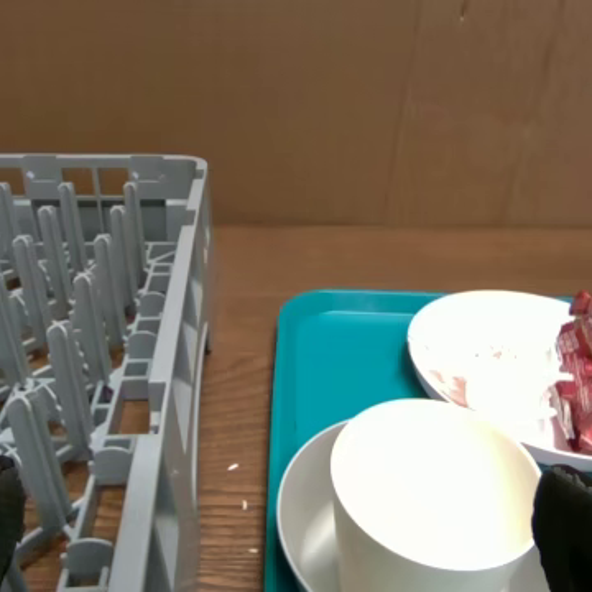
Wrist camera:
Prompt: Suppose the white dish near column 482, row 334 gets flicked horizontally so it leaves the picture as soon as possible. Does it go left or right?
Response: right

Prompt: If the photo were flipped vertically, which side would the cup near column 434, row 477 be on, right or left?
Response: right

